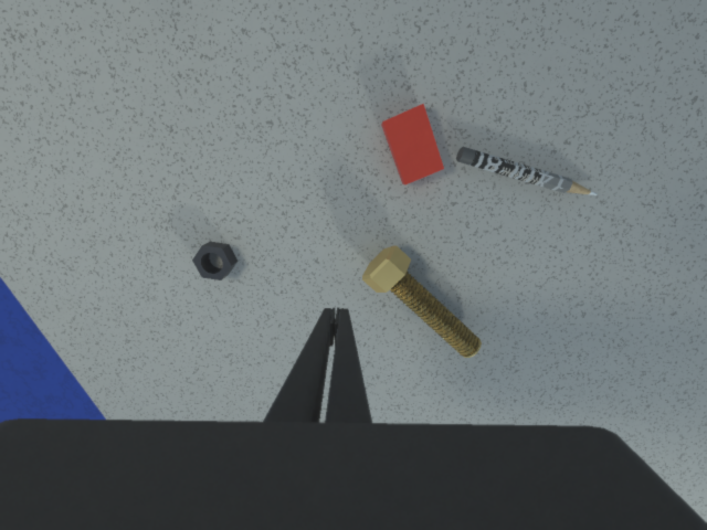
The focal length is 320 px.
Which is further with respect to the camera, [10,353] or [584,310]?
[10,353]

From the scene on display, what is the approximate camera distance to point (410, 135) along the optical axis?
0.205m

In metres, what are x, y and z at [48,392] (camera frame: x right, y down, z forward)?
(-1.073, 0.448, 1.109)

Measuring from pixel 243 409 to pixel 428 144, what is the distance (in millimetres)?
274

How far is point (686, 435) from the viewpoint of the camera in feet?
0.942

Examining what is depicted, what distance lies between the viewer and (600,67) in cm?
20.4

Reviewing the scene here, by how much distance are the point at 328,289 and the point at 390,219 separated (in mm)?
75

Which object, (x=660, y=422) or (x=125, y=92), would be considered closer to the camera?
(x=125, y=92)

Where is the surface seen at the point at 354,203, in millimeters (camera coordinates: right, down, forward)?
(0, -45, 234)

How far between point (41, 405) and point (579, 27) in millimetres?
1692

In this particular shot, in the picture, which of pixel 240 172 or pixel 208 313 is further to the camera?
pixel 208 313

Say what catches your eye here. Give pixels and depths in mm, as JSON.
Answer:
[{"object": "block", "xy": [412, 145], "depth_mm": 207}, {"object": "bolt", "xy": [419, 299], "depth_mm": 231}, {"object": "nut", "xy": [207, 264], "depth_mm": 245}, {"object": "pencil", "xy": [519, 171], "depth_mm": 215}]

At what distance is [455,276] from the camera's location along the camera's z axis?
249mm

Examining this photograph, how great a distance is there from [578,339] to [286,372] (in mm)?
248

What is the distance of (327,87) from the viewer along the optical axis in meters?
0.212

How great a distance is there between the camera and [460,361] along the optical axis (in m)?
0.271

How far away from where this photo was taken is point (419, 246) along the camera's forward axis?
0.795ft

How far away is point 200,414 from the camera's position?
295 millimetres
